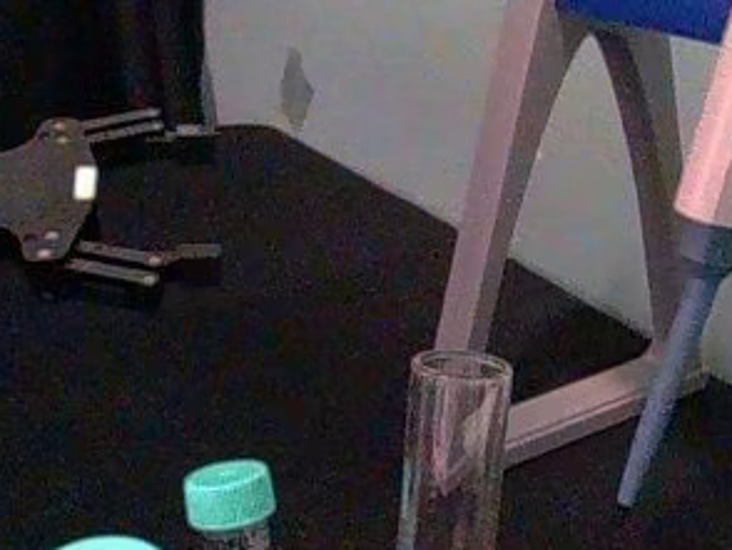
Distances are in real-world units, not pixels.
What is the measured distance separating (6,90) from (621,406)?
733 millimetres

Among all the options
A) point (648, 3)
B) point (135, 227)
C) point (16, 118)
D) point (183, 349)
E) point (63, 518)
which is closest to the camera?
point (648, 3)

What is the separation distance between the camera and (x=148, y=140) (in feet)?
1.448

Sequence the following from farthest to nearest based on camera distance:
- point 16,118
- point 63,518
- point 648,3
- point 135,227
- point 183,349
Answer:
point 16,118 > point 135,227 > point 183,349 > point 63,518 > point 648,3

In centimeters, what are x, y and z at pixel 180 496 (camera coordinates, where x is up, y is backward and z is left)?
(-9.6, -42.7, 8.1)

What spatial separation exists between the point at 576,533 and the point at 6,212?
0.266 meters

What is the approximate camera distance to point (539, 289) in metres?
0.595

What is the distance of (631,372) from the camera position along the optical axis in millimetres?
480

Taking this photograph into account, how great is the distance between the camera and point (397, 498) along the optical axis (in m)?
0.420

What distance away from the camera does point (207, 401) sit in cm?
49.5

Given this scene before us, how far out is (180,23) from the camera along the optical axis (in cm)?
99.6

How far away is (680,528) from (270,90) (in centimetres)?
62.7

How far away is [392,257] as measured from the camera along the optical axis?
0.643m

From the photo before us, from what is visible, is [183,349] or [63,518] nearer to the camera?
[63,518]

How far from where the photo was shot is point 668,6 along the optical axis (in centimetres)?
31.5

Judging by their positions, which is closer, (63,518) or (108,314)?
(63,518)

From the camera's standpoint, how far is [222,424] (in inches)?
18.74

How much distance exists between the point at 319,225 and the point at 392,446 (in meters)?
0.271

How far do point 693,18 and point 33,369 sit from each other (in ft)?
1.260

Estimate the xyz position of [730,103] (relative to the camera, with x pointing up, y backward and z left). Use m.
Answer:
(0.046, -0.259, -0.097)

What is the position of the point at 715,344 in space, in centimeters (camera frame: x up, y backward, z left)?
(-3.5, -49.6, -17.8)

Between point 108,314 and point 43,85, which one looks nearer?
point 108,314

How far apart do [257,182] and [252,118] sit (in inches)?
8.05
